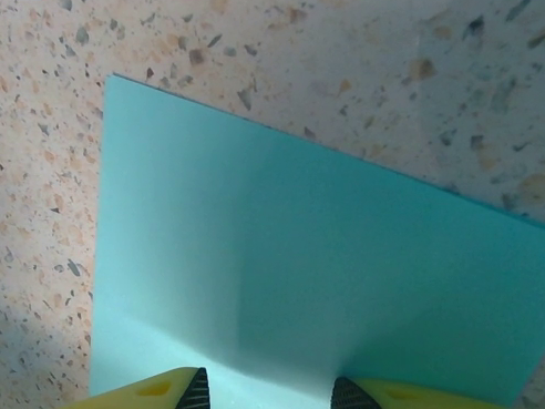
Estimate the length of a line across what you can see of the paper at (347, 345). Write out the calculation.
Physical size ≈ 9.6 cm
Edge pixels: (97, 258), (511, 403)
Apparent size = √((511 - 97)² + (403 - 258)²) = 439 px
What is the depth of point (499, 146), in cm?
6.4
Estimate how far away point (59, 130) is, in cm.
10.2
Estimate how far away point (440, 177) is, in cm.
6.9
